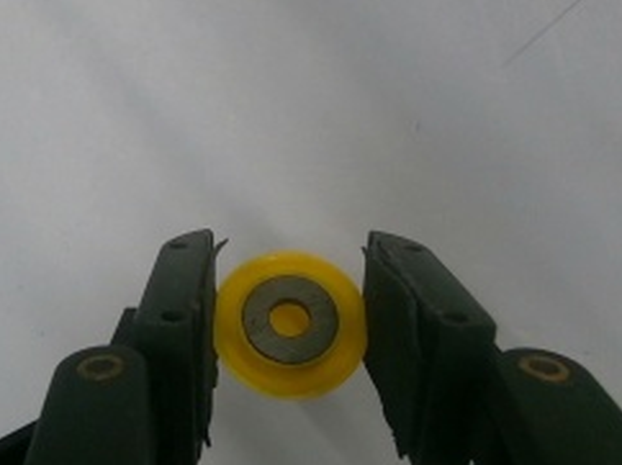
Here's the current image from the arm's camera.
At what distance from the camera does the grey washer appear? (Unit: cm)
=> 8.9
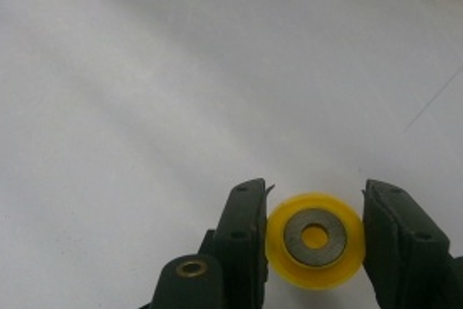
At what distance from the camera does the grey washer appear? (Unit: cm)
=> 9.0
